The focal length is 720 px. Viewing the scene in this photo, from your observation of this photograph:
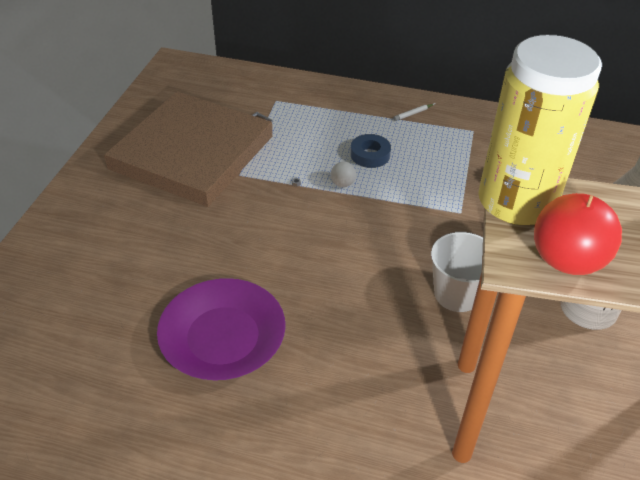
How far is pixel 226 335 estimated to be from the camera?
3.030 feet

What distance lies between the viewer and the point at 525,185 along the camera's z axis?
60.3 centimetres

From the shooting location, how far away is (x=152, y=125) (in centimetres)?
118.6

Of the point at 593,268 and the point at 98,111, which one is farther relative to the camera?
the point at 98,111

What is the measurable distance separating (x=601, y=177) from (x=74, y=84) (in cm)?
212.5

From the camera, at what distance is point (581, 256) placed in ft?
1.846

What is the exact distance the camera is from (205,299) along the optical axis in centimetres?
95.6

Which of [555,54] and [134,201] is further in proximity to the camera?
[134,201]

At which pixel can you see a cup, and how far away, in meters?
(458, 264), 0.987 meters

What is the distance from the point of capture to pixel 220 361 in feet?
2.938

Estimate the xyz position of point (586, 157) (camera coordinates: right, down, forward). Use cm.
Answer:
(44.2, -13.7, 119.5)

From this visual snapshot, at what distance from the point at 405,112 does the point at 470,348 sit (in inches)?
21.05

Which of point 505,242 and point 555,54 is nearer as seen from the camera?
point 555,54

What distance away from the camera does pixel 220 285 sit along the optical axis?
96.3 cm

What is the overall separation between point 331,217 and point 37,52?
87.54 inches

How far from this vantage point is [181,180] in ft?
3.579

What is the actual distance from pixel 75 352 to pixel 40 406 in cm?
8.1

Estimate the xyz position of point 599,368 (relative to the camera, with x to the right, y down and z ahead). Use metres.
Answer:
(0.349, 0.161, 0.901)
